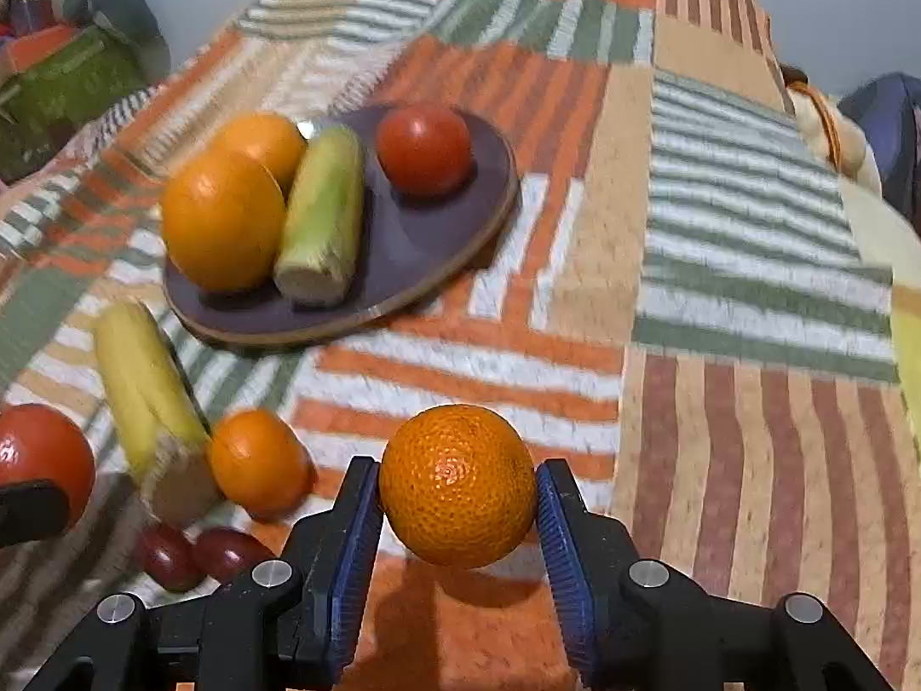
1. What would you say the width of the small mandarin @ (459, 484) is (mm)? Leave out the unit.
33
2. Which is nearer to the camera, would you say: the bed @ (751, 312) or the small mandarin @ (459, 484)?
small mandarin
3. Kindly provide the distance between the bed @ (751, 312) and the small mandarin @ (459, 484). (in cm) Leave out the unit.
15.7
